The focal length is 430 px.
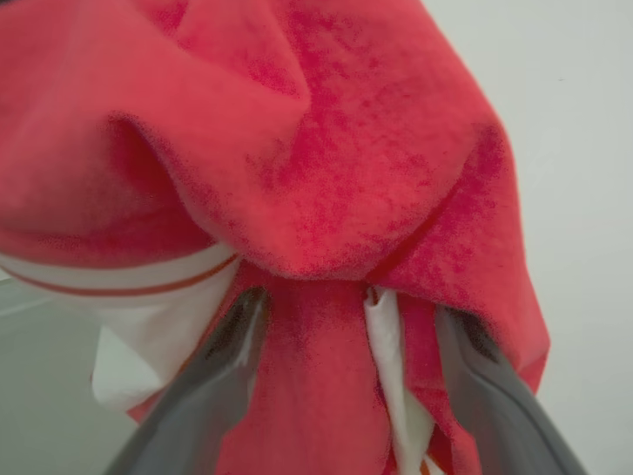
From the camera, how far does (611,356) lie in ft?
1.877

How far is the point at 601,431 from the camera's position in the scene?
1.964ft

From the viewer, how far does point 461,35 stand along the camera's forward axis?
641 mm

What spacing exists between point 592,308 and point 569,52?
0.352 m

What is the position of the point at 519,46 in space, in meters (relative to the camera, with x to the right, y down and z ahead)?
(0.280, -0.265, 0.589)

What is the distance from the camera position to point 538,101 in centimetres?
58.5

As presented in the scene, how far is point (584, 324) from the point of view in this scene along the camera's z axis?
1.938 ft

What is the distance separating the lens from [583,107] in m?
0.546

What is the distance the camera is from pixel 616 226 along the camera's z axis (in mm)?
543

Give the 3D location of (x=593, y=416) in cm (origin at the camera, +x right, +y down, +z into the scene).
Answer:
(42.9, 27.6, 60.4)

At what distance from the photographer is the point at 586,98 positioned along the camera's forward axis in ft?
1.782

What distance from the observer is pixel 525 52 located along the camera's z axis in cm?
58.6

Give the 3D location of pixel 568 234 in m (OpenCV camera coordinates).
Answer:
(0.361, -0.005, 0.588)
